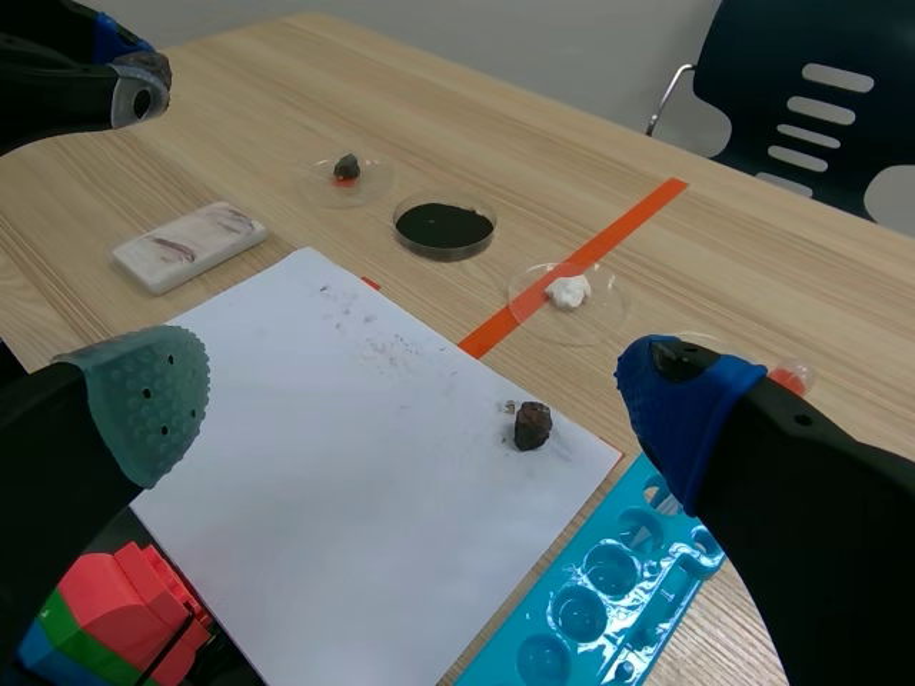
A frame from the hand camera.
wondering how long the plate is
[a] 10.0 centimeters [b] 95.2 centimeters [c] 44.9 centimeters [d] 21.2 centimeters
a
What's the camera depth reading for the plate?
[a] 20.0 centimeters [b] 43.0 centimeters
b
